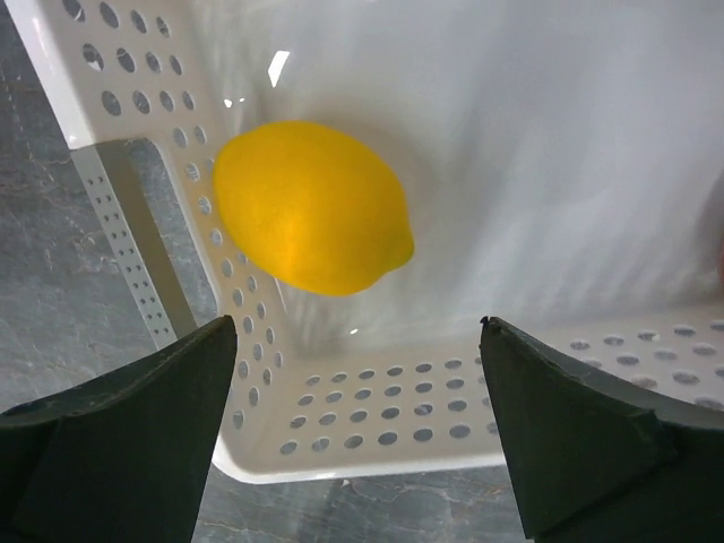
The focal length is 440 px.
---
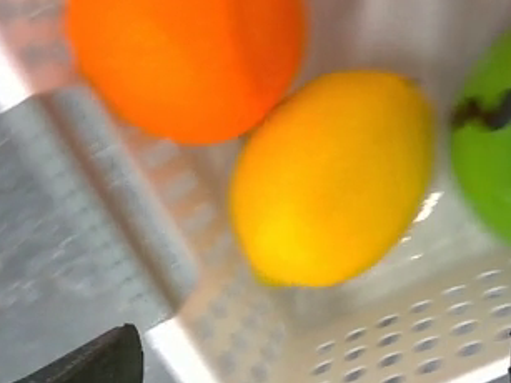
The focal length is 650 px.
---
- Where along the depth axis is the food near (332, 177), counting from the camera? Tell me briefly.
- Somewhere near 8.4 inches.
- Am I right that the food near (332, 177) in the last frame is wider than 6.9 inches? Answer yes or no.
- No.
